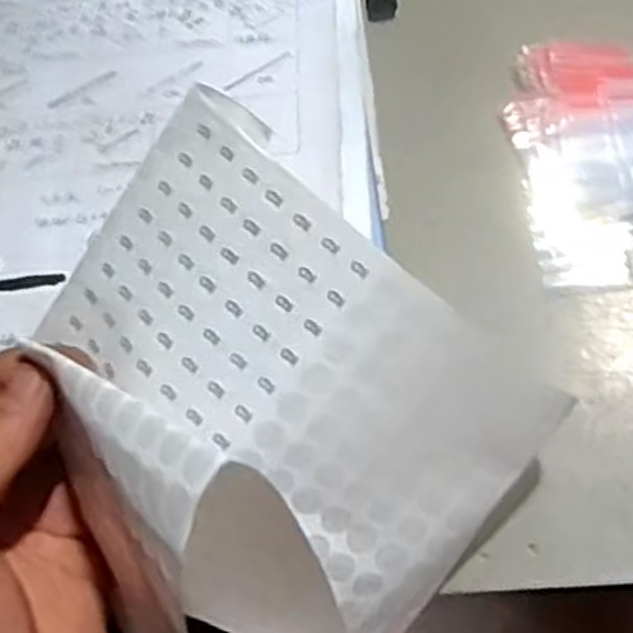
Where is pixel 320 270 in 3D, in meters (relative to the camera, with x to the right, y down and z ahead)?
(0.002, -0.016, 0.285)

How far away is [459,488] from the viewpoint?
0.305m

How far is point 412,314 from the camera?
282 millimetres

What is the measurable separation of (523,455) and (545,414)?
16mm

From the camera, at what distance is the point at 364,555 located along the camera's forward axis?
0.312 metres

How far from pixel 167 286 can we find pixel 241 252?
1.17 inches

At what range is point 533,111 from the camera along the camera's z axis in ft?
1.251

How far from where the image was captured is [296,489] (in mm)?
305

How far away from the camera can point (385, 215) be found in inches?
15.25

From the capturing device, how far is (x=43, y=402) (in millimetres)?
305

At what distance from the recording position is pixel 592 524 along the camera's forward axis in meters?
0.339

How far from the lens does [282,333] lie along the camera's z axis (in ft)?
0.958

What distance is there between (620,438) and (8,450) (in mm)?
217

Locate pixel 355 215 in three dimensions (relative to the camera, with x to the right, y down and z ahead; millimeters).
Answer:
(18, -45, 383)

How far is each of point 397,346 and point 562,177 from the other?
13.6cm

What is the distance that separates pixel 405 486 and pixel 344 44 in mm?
218

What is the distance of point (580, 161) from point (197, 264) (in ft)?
0.578

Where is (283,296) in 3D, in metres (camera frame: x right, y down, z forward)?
(-0.009, -0.008, 0.290)
